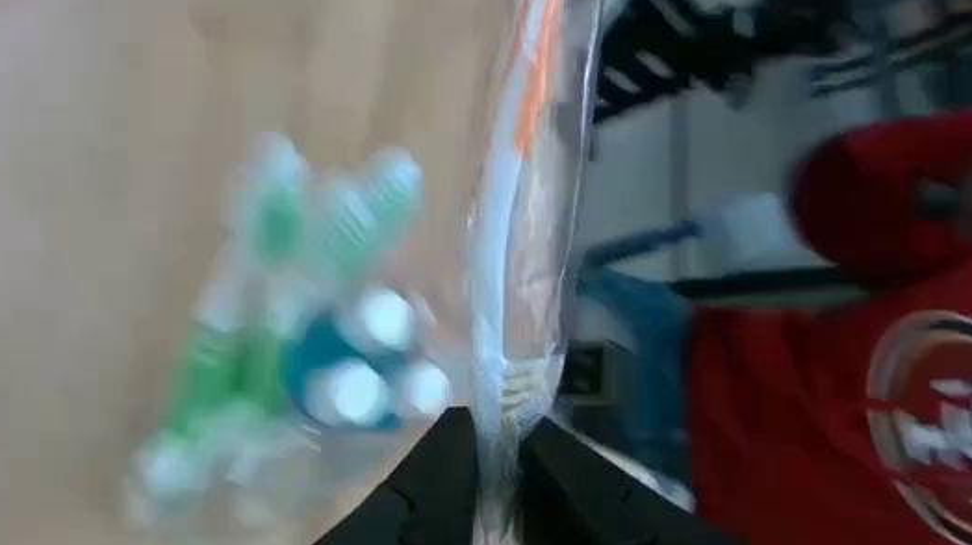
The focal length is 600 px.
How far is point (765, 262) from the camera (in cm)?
88.0
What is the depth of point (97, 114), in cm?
26.9
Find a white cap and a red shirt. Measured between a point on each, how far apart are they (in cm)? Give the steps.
White cap: at (347, 388), depth: about 23.4 cm
Red shirt: at (856, 401), depth: about 68.5 cm
Difference across the image: about 52.7 cm
Depth difference = 68.5 - 23.4 = 45.1 cm
Straight-line distance = sqrt(difference across the image^2 + depth difference^2) = sqrt(52.7^2 + 45.1^2) = 69.4 cm
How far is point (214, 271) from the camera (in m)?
0.29
